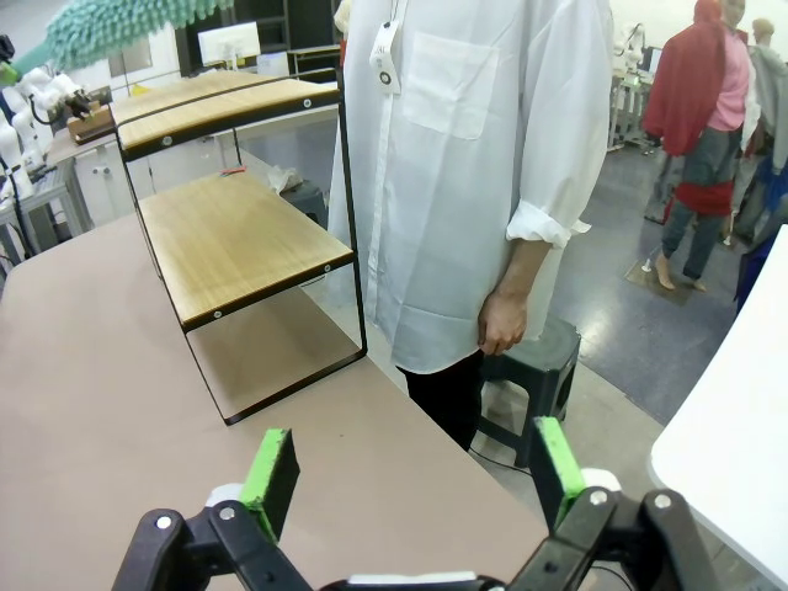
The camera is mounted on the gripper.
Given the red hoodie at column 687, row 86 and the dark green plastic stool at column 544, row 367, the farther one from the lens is the red hoodie.
